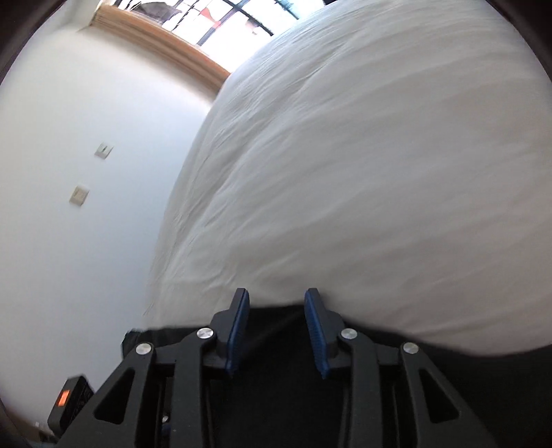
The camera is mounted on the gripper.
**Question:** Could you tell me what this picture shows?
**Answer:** A tilted view from a black gripper shows a large pale sheet-like surface, probably a bed, beside a white wall with part of a window at the top.

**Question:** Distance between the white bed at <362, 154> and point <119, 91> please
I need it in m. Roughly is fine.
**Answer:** 1.89 metres

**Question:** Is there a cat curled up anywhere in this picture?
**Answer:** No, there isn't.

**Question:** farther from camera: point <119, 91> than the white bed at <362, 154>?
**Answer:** yep

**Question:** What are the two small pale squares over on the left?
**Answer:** Wall switches or outlets

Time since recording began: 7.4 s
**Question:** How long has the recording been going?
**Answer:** 7.4 s

